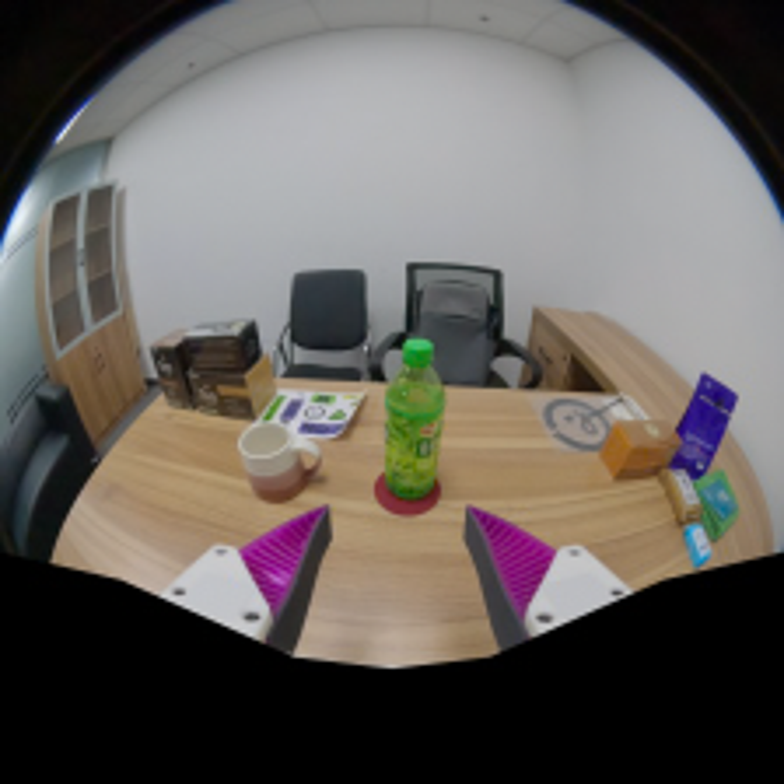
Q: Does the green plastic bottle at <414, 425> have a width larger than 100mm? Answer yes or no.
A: No.
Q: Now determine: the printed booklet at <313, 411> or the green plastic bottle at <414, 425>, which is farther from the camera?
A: printed booklet
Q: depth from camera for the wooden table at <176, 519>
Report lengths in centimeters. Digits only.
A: 31.4
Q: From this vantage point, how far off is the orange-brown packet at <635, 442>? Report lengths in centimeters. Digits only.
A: 34.6
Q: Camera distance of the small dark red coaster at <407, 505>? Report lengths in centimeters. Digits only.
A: 37.0
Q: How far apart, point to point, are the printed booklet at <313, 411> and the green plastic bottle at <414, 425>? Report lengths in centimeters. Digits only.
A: 28.6
